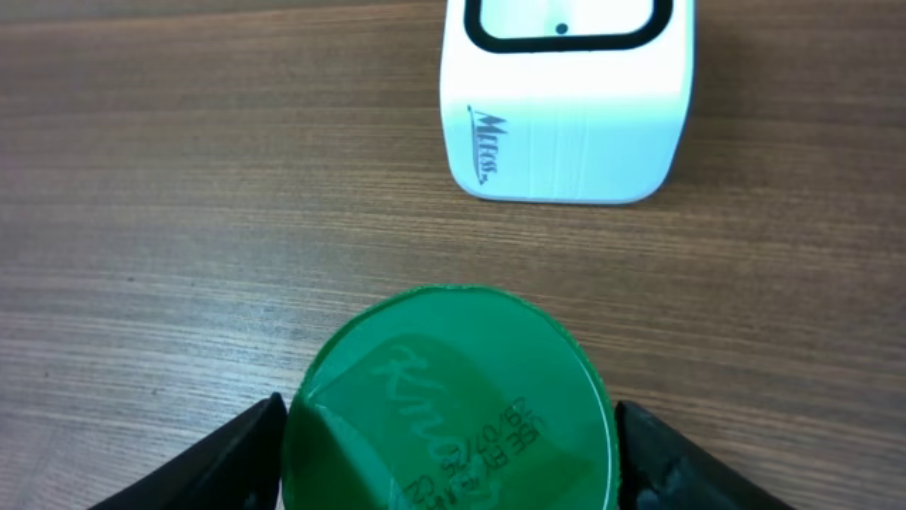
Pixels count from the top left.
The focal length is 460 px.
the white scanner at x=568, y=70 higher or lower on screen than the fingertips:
Higher
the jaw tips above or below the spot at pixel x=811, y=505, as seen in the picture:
Above
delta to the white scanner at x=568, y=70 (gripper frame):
Right: 1.7 inches; up: 2.5 inches; forward: 4.1 inches
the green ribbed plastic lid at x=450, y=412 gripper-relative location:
Right: 0.0 inches; up: 0.3 inches; back: 0.2 inches
